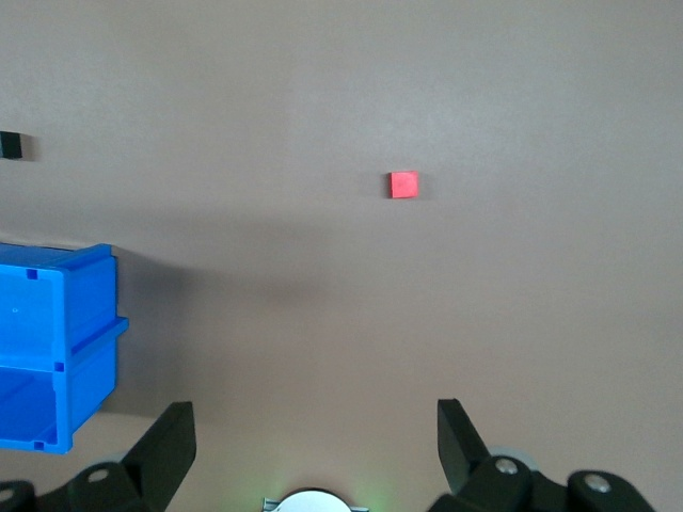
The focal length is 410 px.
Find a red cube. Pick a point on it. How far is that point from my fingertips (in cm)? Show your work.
Where the fingertips would meet: at (317, 408), depth: about 16.4 cm
Red cube: at (403, 186), depth: about 56.8 cm
Forward = object depth - fingertip depth = 56.8 - 16.4 = 40.4 cm
Right of the fingertips: about 9.3 cm
Down from the fingertips: about -15.8 cm
Distance = sqrt(forward^2 + right^2 + down^2) = sqrt(40.4^2 + 9.3^2 + (-15.8)^2) = 44.4 cm
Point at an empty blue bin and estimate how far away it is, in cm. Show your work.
Position in the image: (64, 352)
Edges: (64, 250), (64, 453)
Apparent span = 453 - 250 = 203 px
Physical span: about 27.0 cm
Depth = focal length * physical span / apparent span = 410 * 27.0 / 203 = 54.5 cm
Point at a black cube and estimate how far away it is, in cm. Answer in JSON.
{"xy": [9, 144], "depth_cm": 57.6}
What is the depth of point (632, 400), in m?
0.645
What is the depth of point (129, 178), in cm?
60.1
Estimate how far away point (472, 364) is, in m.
0.642
